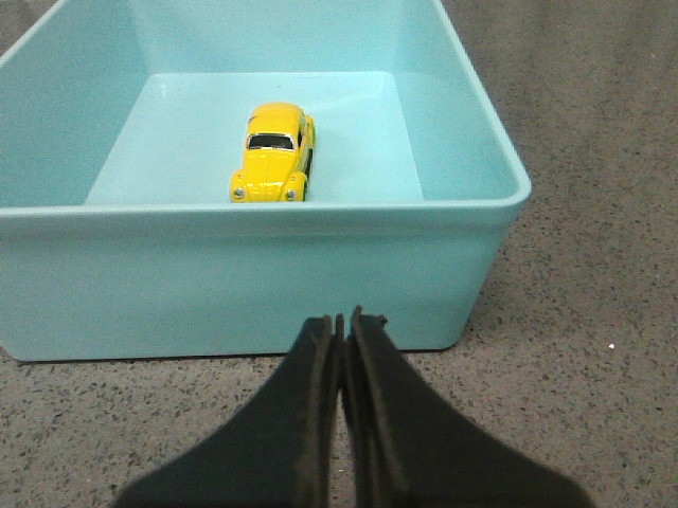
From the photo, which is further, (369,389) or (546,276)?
(546,276)

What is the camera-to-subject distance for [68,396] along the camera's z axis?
0.238 meters

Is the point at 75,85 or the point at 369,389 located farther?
the point at 75,85

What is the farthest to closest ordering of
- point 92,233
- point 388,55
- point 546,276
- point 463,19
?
point 463,19
point 388,55
point 546,276
point 92,233

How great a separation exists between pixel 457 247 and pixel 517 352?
9.1cm

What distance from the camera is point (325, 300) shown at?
21.8 cm

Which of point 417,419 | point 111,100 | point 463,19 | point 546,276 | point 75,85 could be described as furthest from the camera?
point 463,19

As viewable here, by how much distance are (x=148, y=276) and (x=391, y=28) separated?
33.1 cm

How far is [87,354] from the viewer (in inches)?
9.61

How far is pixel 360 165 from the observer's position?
1.208 ft

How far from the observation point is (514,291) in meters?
0.285

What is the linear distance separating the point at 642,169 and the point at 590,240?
0.094 meters

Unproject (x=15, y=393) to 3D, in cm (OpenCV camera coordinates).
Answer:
(-14.8, 7.4, 23.9)

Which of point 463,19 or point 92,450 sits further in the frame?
point 463,19

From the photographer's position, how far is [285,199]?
0.313 meters

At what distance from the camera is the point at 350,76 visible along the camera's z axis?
465 mm

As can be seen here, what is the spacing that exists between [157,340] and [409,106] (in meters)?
0.254

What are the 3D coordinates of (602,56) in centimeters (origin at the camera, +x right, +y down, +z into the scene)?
(25.0, -16.6, 49.9)

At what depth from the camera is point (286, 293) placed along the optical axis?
214 millimetres

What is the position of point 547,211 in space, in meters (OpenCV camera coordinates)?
(0.133, -0.012, 0.335)

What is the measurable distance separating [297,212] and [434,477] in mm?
127

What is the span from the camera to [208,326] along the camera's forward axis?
0.752 feet

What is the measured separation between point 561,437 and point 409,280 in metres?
0.097
